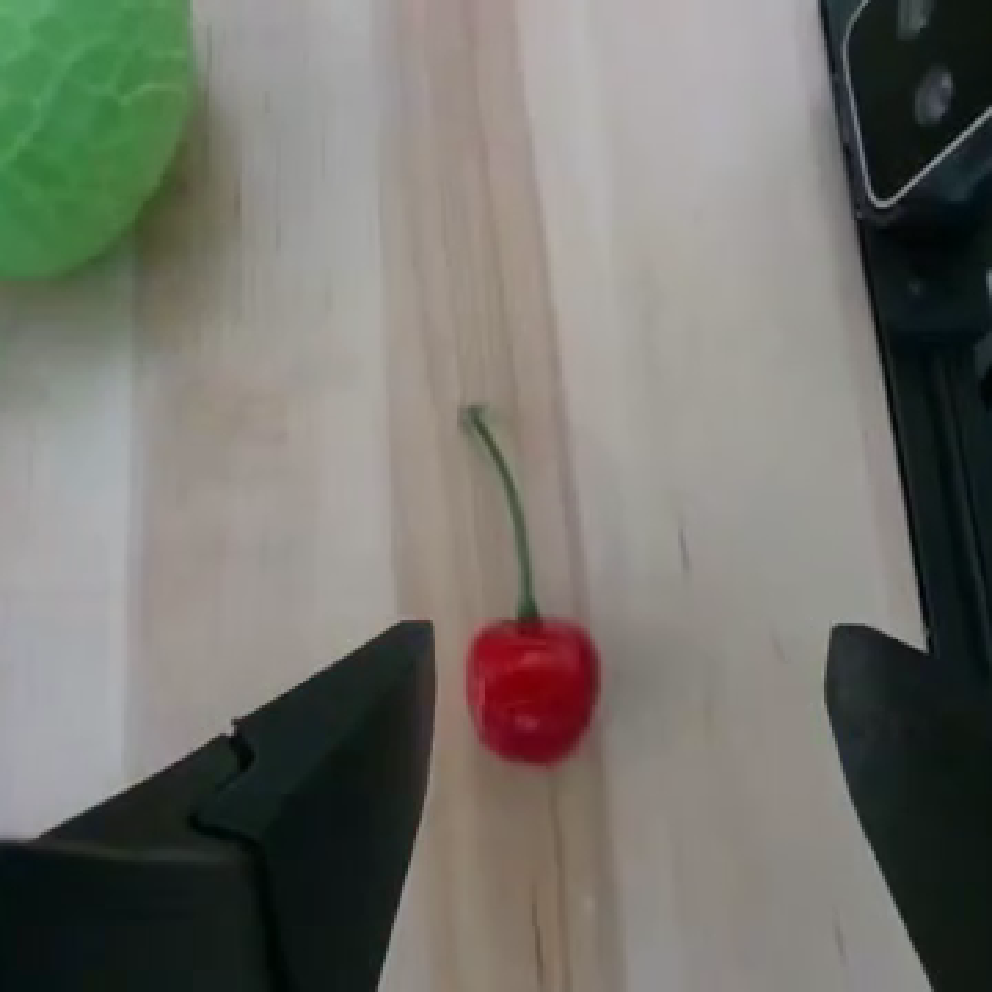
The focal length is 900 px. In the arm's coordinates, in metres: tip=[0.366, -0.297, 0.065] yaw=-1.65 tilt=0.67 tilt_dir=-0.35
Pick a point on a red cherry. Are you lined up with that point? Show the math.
Red cherry: at (533, 693)
Spot straight below the gripper: (571, 686)
Gap right in the picture: about -0.006 m
Gap up in the picture: about -0.001 m
Picture right, in the arm's axes = (cos(yaw), sin(yaw)) = (cos(-1.65), sin(-1.65)) = (-0.079, -0.997)
Picture up, in the arm's axes = (-sin(yaw), cos(yaw)) = (0.997, -0.079)
Move = gap right * picture right + gap up * picture up = -0.006 * (-0.079, -0.997) + (-0.001) * (0.997, -0.079) = (-0.001, 0.006) m
New position = tip + move = (0.366, -0.297) + (-0.001, 0.006) = (0.365, -0.291) m
Length of the move = sqrt((-0.001)^2 + 0.006^2) = 0.006 m
Lined up (within 0.02 m)? 0.006 < 0.02, so yes
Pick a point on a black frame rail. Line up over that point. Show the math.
Black frame rail: at (960, 362)
Spot straight below the gripper: (571, 686)
Gap right in the picture: about 0.079 m
Gap up in the picture: about 0.063 m
Picture right, in the arm's axes = (cos(yaw), sin(yaw)) = (cos(-1.65), sin(-1.65)) = (-0.079, -0.997)
Picture up, in the arm's axes = (-sin(yaw), cos(yaw)) = (0.997, -0.079)
Move = gap right * picture right + gap up * picture up = 0.079 * (-0.079, -0.997) + 0.063 * (0.997, -0.079) = (0.057, -0.084) m
New position = tip + move = (0.366, -0.297) + (0.057, -0.084) = (0.423, -0.381) m
Length of the move = sqrt(0.057^2 + (-0.084)^2) = 0.102 m
Lined up to begin with (within 0.02 m)? 0.102 >= 0.02, so no
